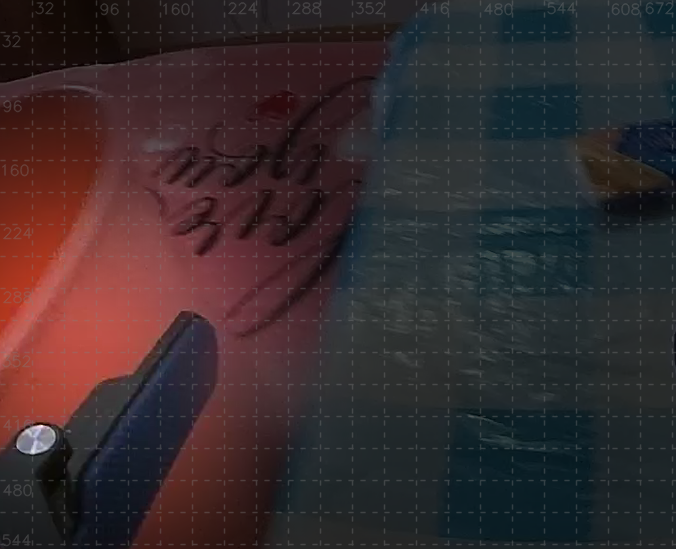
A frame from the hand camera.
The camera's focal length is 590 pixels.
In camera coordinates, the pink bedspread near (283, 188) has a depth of 519 mm.
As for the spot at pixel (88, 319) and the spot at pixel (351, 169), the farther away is the spot at pixel (351, 169).
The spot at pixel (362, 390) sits 251 mm from the camera.
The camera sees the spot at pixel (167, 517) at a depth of 194 mm.
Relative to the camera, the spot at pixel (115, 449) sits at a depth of 82 mm.
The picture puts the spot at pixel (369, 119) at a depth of 548 mm.
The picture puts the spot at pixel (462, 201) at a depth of 303 mm.
